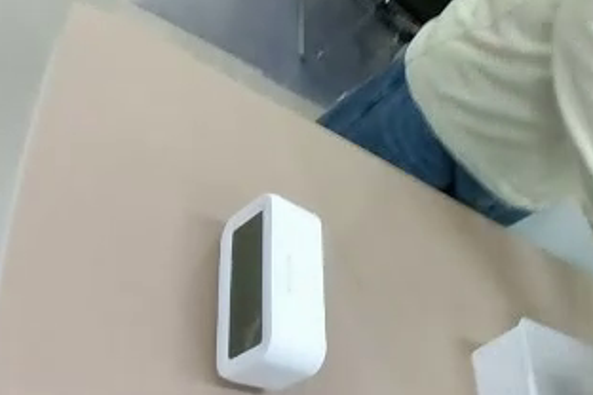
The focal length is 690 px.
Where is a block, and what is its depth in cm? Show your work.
Position in the image: (270, 289)
Edges: (270, 194), (270, 390)
Apparent size = 390 - 194 = 196 px
True size ≈ 14.2 cm
Distance from the camera = focal length × true size / apparent size = 690 × 14.2 / 196 = 50.0 cm
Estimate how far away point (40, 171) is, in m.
0.438
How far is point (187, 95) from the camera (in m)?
0.577
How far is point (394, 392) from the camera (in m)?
0.613
